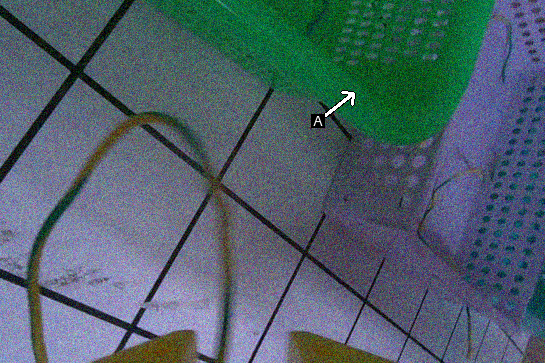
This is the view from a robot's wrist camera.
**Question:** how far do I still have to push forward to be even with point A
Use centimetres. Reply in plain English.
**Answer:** The forward offset of point A from the gripper's fingertips along the approach axis is 9 centimetres.

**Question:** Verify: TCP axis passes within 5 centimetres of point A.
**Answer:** No.

